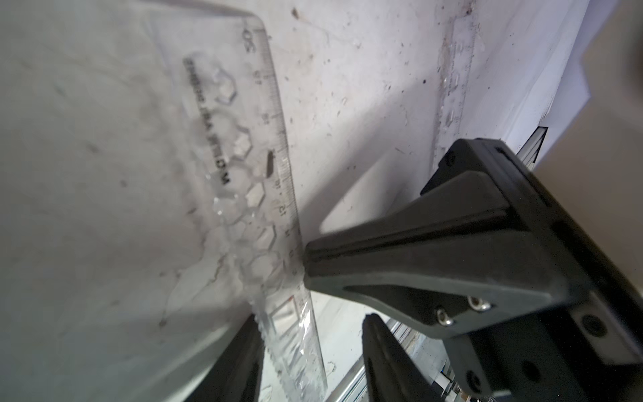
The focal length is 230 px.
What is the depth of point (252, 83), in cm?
6.3
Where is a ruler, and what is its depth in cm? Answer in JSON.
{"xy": [211, 42], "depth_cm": 5.4}
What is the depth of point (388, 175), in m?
0.125
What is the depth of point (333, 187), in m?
0.099
